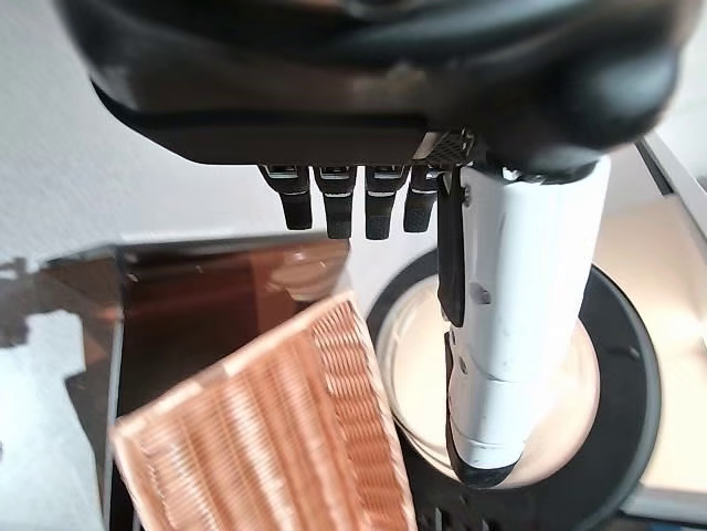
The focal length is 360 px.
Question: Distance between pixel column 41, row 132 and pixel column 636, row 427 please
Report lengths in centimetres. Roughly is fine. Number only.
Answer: 86

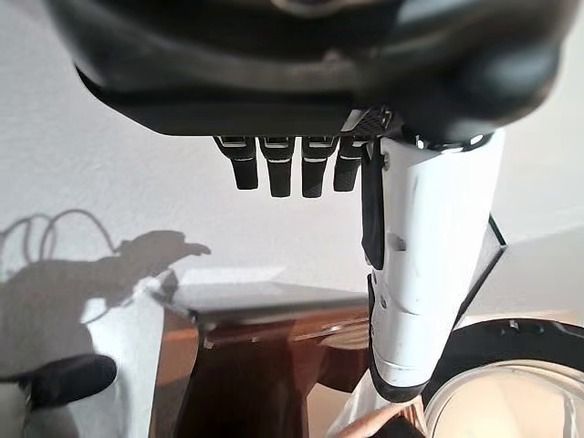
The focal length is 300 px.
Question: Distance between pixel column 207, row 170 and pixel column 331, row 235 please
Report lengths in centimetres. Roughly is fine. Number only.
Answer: 37

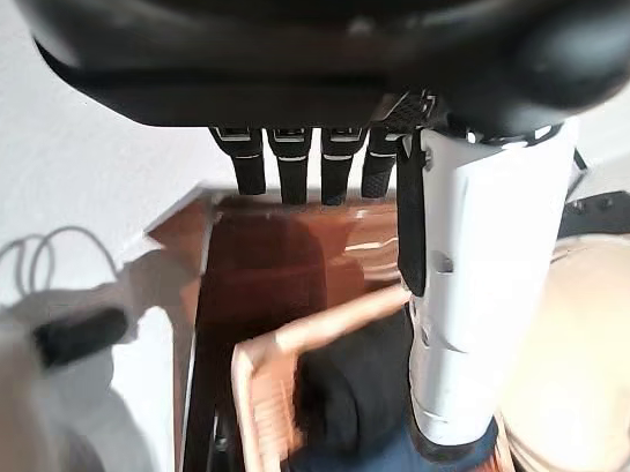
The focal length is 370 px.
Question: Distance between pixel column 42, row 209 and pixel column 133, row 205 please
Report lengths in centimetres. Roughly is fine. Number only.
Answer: 11

